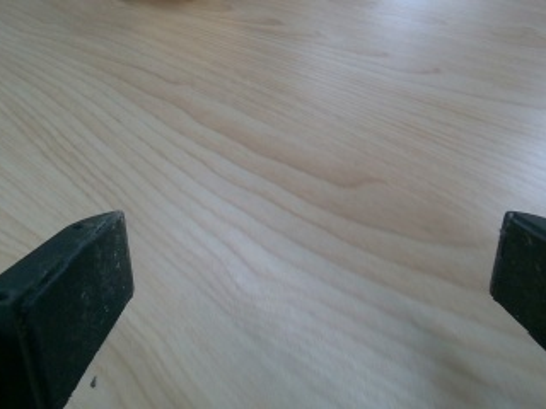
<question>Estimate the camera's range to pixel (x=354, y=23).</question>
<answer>25.6 cm</answer>
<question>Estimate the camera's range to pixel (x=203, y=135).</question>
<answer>18.9 cm</answer>
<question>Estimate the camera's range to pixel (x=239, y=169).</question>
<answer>17.1 cm</answer>
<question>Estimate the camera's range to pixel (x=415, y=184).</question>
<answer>15.6 cm</answer>
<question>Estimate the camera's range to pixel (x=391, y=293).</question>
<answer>12.5 cm</answer>
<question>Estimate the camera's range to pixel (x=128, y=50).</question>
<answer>25.7 cm</answer>
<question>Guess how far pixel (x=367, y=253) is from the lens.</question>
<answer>13.7 cm</answer>
